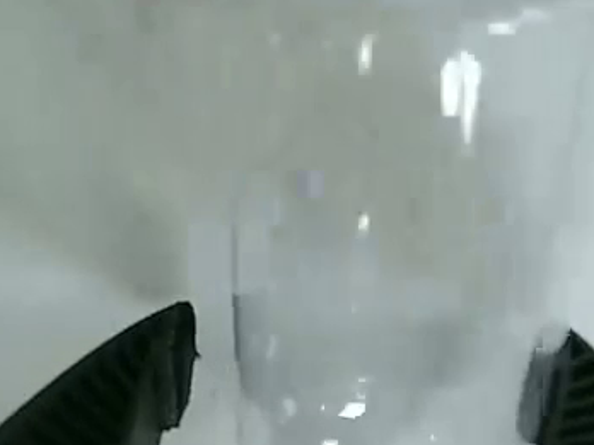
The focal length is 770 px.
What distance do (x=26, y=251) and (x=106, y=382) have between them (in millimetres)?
43

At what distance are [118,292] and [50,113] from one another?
36 millimetres

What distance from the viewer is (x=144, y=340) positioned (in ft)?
0.396

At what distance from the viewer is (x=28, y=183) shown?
135mm

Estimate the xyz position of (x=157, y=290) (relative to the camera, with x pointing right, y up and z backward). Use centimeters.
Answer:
(-2.6, -1.3, -14.4)

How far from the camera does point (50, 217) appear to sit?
0.138m

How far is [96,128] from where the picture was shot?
0.131m

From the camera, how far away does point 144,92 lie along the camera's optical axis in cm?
12.8

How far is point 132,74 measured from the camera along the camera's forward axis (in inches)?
5.00

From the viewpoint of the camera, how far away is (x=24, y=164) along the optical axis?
0.134 meters

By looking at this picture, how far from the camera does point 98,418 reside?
0.101 meters

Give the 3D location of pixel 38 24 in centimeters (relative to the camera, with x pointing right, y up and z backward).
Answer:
(-4.2, 3.2, -12.3)

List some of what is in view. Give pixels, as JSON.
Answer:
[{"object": "bare clear bottle", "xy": [413, 304]}]
